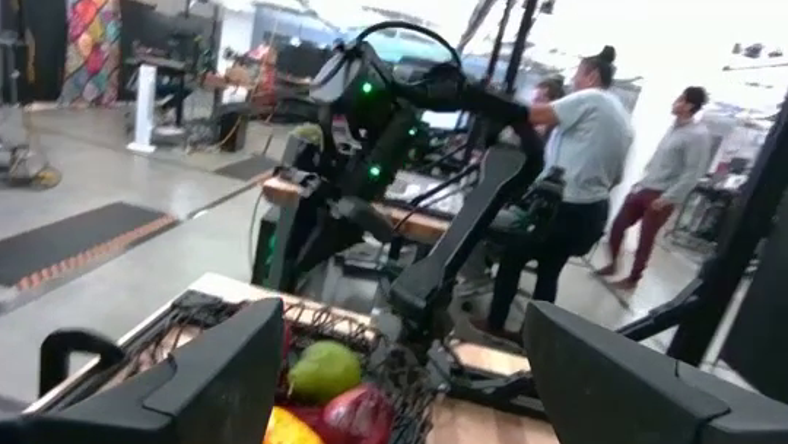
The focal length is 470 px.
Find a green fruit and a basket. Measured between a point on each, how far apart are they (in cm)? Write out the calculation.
Green fruit: at (324, 374), depth ≈ 53.3 cm
Basket: at (391, 368), depth ≈ 58.5 cm
Difference in the image plane ≈ 7.8 cm
Depth difference = 58.5 - 53.3 = 5.2 cm
Total distance = √(difference in the image plane² + depth difference²) = √(7.8² + 5.2²) = 9.4 cm
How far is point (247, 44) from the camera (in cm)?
542.4
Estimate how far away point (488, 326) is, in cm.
259.7
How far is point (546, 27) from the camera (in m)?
4.834
